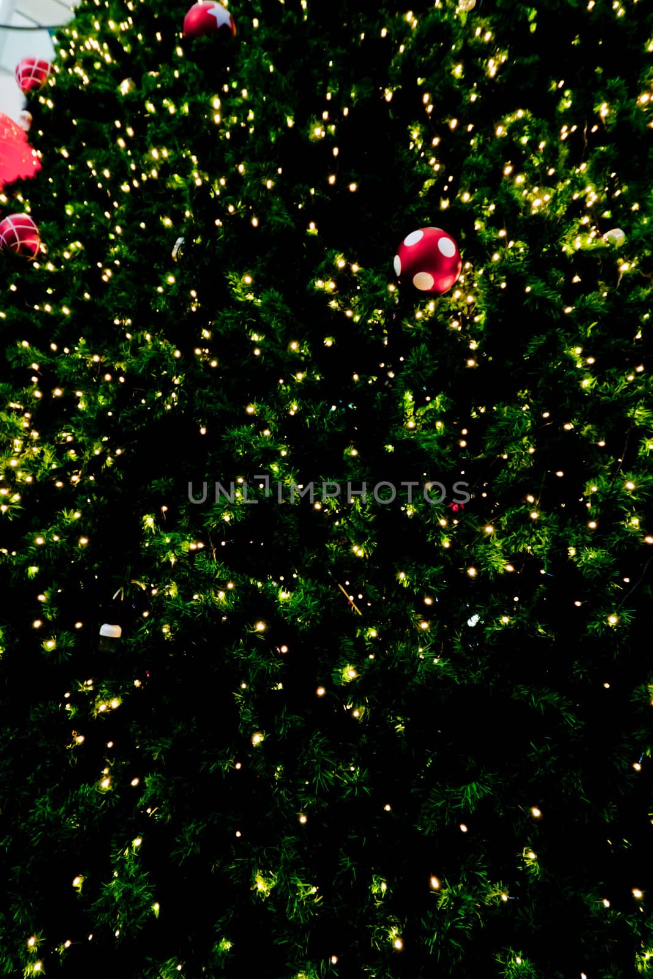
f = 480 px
the red ornament ball near [429, 259], width
Answer: 15.0 cm
